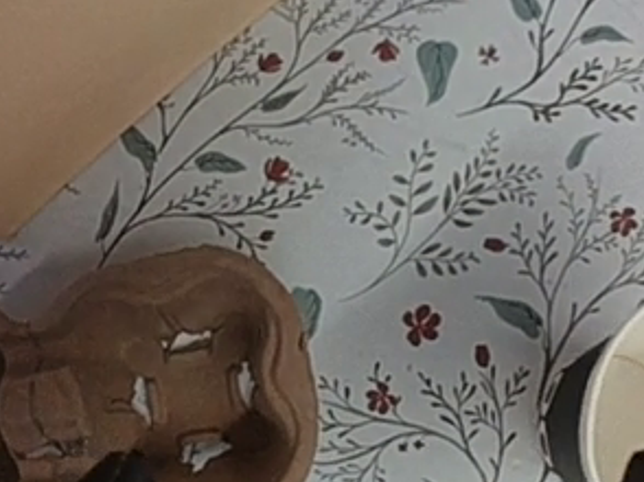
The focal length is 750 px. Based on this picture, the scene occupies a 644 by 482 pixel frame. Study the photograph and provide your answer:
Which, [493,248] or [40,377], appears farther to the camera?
[493,248]

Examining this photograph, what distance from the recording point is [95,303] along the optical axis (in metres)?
0.283

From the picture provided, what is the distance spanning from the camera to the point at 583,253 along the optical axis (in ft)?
1.054

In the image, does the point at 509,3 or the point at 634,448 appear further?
the point at 509,3

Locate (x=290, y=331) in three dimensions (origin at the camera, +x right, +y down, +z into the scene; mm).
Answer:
(-12, 33, 270)

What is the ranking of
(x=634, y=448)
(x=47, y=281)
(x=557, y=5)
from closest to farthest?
(x=634, y=448), (x=47, y=281), (x=557, y=5)

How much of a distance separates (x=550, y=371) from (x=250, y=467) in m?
0.132

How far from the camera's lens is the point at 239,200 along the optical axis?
332 millimetres

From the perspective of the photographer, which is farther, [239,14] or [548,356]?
[239,14]

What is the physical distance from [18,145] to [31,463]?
0.126 meters

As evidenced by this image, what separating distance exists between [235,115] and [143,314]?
0.105 meters

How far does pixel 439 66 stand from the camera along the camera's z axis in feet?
1.124

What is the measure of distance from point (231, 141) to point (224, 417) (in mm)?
123

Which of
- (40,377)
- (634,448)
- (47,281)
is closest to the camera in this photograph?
(40,377)

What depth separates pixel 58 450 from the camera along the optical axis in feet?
0.898

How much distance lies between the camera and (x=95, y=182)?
33.5 centimetres

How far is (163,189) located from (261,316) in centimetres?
8.6

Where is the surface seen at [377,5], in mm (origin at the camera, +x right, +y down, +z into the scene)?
(27, -115, 351)

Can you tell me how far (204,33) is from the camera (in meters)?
0.326

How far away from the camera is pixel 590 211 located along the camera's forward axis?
0.325m

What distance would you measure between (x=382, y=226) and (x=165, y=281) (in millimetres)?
100

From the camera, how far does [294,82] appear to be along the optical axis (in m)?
0.343

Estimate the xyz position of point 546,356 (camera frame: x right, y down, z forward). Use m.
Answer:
(0.096, 0.052, 0.312)
